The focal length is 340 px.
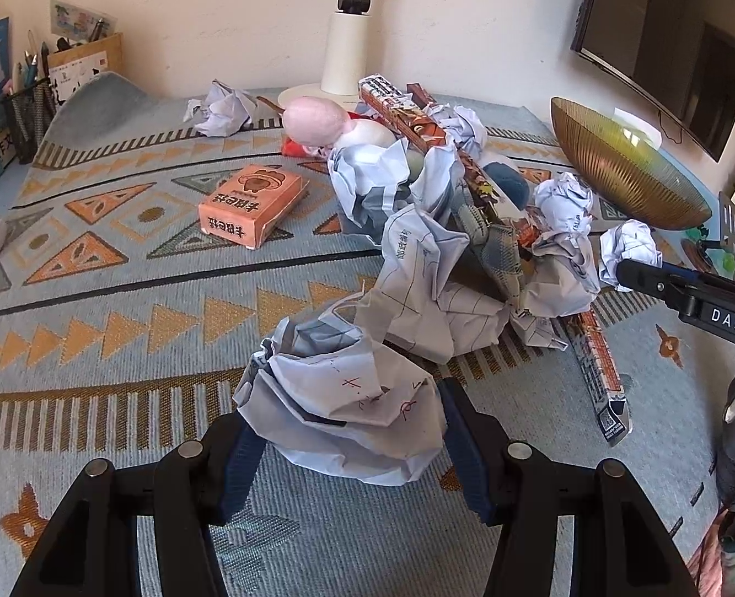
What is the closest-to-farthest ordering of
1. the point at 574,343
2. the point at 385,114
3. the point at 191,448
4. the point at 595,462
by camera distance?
the point at 191,448, the point at 595,462, the point at 574,343, the point at 385,114

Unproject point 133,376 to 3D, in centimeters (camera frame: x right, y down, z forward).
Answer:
(-10.1, 3.4, 11.9)

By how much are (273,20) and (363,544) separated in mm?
475

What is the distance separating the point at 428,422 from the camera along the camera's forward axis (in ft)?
0.30

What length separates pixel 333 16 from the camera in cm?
26.4

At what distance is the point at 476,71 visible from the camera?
41.5cm

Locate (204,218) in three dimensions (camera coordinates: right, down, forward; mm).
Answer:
(-92, -45, 173)

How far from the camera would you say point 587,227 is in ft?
0.70

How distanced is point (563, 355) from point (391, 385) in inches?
4.84

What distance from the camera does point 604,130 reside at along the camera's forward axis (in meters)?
0.39

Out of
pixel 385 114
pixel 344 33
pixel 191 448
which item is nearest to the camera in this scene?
pixel 191 448

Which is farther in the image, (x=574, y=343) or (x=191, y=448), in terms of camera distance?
(x=574, y=343)

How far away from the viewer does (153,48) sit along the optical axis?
261 mm

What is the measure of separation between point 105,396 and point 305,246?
0.13 m

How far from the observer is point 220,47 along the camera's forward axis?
11.74 inches

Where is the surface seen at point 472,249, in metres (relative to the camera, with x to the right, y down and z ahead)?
(0.048, -0.022, 0.147)

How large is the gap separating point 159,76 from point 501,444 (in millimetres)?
477

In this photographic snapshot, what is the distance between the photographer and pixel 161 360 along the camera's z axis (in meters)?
0.13

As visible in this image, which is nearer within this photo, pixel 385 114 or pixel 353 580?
pixel 353 580

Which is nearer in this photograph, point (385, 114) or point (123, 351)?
point (123, 351)

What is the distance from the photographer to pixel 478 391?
0.14 meters

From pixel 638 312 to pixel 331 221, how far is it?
23.8 centimetres

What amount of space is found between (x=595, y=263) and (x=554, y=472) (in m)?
0.23
